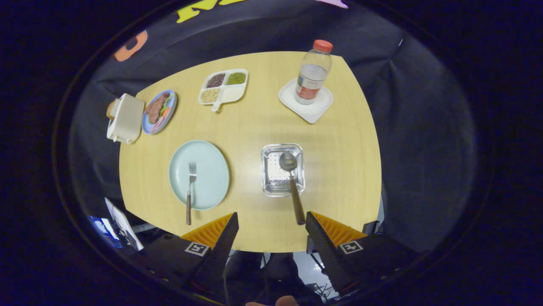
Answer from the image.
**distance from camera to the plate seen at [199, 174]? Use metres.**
0.335 metres

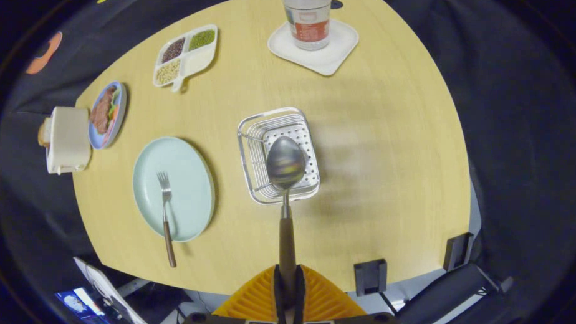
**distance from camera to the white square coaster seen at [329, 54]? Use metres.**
0.286 metres

